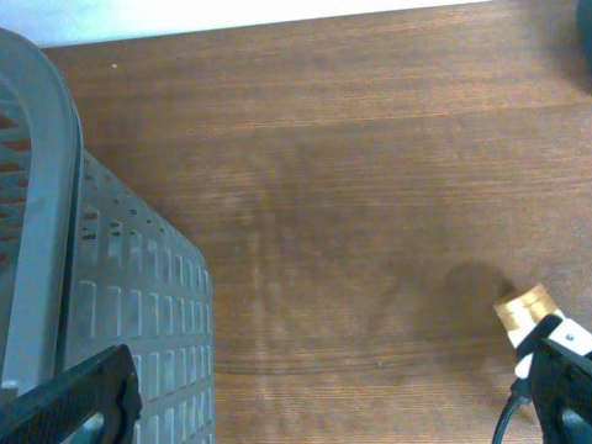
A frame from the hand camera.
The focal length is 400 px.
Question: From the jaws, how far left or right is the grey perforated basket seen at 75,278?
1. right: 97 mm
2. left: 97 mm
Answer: 2

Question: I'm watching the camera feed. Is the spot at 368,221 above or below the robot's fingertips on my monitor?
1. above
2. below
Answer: 1

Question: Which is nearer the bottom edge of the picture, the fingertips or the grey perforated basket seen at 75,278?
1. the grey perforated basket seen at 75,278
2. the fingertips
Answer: 2

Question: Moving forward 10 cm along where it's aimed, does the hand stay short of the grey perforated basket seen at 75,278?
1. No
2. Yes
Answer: 1

